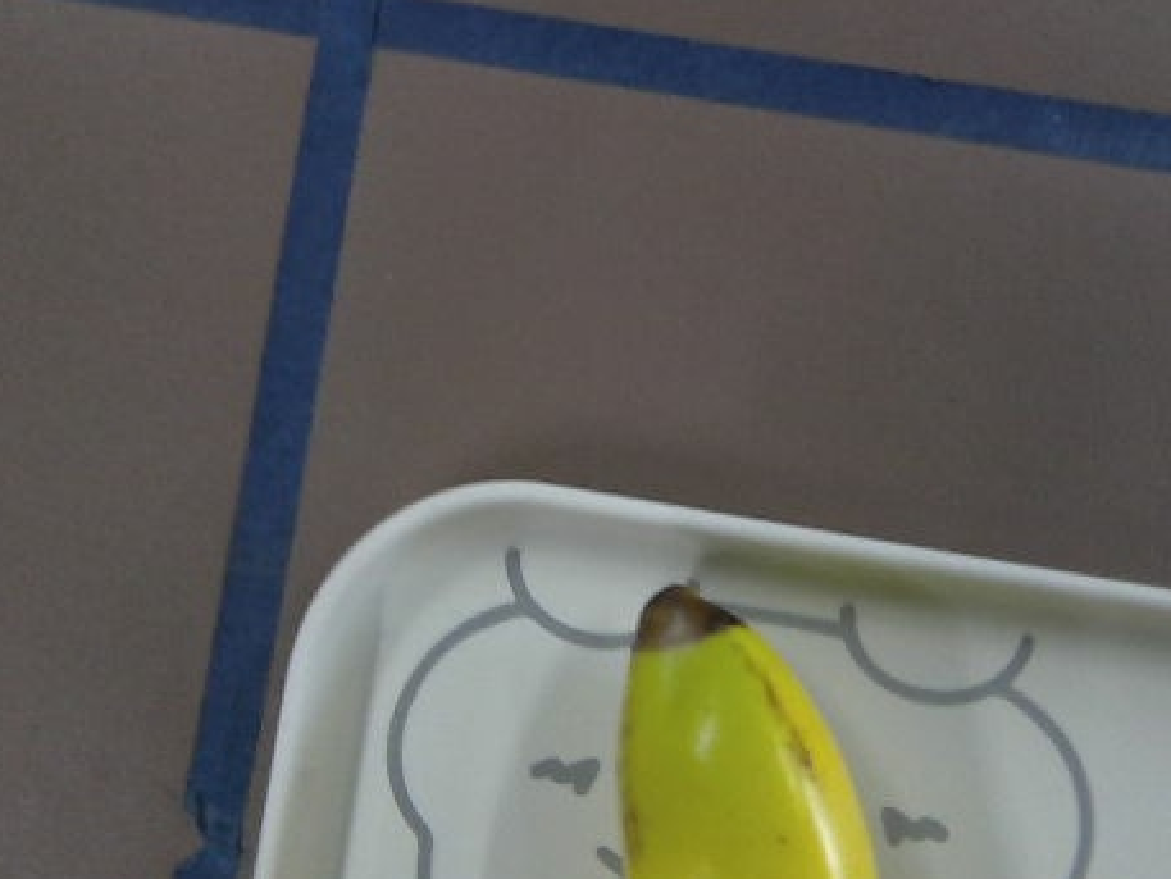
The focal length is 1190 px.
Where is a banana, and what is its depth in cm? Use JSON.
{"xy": [744, 826], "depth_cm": 16.0}
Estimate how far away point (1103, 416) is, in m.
0.196
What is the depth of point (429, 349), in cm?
19.7
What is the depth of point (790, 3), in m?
0.201
